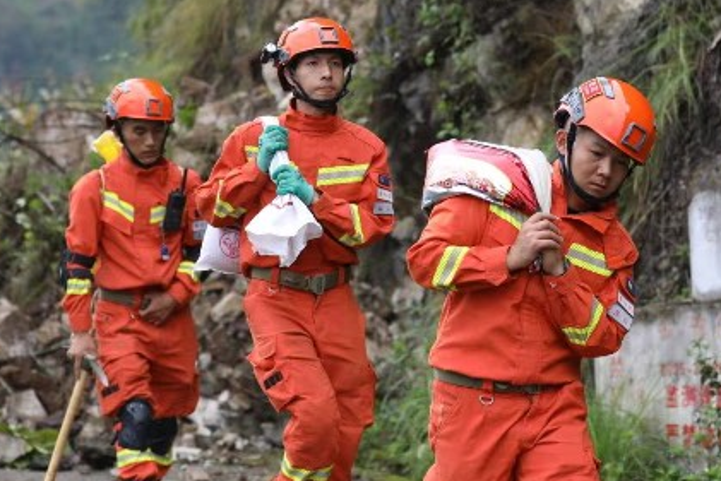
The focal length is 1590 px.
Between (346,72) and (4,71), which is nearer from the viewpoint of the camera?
(346,72)

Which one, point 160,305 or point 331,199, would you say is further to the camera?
point 160,305

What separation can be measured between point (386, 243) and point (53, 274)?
334 centimetres

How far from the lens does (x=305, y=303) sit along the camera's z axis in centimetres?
609

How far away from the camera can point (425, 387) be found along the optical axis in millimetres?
9778

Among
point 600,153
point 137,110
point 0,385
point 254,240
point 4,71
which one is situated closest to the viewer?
point 600,153

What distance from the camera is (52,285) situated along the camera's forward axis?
545 inches

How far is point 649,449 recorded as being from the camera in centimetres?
817

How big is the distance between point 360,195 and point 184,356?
1558 mm

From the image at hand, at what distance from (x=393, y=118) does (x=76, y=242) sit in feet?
17.4

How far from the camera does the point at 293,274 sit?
6.10 m

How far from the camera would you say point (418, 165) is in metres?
12.2

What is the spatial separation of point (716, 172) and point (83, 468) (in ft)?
14.3

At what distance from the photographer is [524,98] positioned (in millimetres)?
11094

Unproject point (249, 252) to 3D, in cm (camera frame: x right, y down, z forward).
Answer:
(-43, 5, 617)

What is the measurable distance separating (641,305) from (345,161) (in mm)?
2967

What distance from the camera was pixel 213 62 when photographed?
14.5 m

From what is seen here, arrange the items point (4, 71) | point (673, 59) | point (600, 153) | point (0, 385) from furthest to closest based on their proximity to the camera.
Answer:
1. point (4, 71)
2. point (0, 385)
3. point (673, 59)
4. point (600, 153)

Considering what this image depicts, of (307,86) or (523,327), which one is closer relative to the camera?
(523,327)

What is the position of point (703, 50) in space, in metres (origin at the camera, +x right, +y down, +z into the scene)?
(1.99, -1.11, 9.14)

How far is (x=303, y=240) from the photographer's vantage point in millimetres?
5835

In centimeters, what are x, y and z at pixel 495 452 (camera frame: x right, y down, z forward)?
(40, 63, 474)

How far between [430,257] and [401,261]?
7.04 metres
